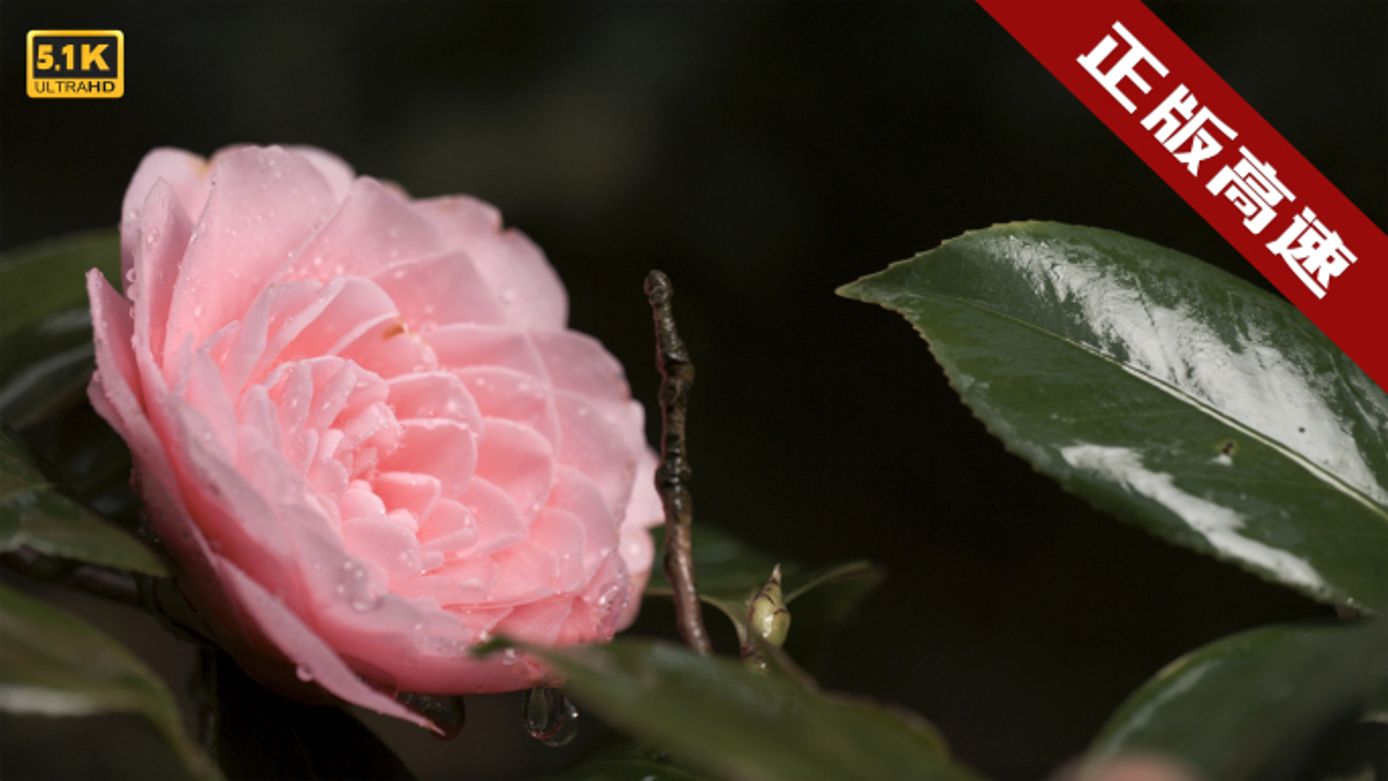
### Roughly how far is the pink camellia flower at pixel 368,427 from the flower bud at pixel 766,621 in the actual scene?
54mm

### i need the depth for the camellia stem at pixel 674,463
170mm

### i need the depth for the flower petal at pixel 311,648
146mm

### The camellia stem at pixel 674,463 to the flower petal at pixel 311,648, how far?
49mm

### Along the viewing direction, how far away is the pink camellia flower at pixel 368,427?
169mm

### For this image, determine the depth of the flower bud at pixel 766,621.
167mm

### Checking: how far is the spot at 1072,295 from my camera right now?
186mm

